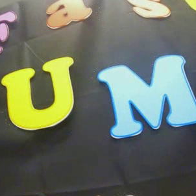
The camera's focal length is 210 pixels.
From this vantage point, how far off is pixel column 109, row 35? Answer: About 88.5 cm
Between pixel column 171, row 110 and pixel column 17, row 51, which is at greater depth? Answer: Pixel column 17, row 51
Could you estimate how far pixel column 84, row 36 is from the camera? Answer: About 90.2 cm
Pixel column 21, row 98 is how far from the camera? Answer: About 82.1 cm
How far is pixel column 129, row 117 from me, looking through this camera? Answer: About 74.7 cm
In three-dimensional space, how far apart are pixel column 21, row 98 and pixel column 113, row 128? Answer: About 39.2 cm
